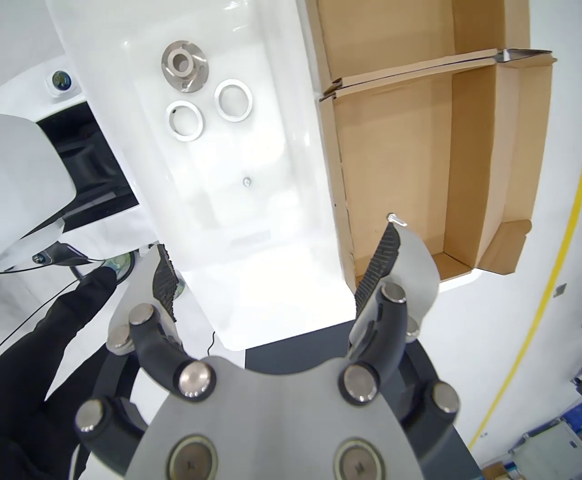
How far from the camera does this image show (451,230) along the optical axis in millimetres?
382

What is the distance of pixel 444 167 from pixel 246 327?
47.6cm

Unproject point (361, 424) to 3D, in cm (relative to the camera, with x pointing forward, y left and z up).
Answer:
(4.9, -1.9, -4.6)

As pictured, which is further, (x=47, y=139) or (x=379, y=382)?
(x=47, y=139)

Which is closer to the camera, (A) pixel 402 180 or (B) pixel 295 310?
(A) pixel 402 180

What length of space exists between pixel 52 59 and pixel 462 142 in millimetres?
898

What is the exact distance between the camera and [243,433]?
48mm

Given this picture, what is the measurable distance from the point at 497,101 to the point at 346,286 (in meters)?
0.363

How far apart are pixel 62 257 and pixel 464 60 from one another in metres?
1.097

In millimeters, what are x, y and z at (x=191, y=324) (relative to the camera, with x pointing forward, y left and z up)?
(1320, 542, -556)

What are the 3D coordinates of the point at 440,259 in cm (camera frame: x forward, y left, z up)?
(40.2, -30.5, -5.1)

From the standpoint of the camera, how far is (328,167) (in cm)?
32.7

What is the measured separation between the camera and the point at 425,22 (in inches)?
10.27

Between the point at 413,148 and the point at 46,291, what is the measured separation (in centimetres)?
186.5

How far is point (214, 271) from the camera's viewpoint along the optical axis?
396mm

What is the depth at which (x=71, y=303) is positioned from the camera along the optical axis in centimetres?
81.9

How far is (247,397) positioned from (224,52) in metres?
0.343

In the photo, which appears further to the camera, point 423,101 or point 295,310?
point 295,310

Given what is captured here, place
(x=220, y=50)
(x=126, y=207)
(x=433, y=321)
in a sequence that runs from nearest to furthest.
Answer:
1. (x=220, y=50)
2. (x=126, y=207)
3. (x=433, y=321)

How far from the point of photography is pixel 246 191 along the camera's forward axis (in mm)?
339

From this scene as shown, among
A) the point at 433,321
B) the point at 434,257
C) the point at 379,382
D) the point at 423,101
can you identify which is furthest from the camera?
the point at 433,321

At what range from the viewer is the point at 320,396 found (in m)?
0.054

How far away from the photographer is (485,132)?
0.275 meters
